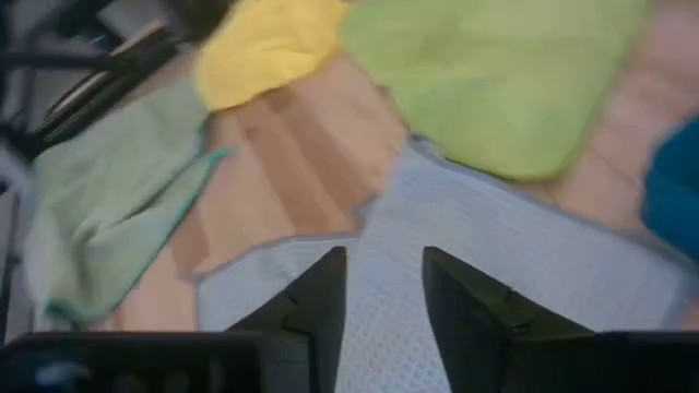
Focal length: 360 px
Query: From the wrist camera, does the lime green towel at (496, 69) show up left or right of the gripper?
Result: right
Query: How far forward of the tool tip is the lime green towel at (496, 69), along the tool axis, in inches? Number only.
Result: 10.1
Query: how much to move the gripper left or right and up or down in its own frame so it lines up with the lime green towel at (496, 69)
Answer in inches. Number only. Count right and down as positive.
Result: (4.9, -2.1)
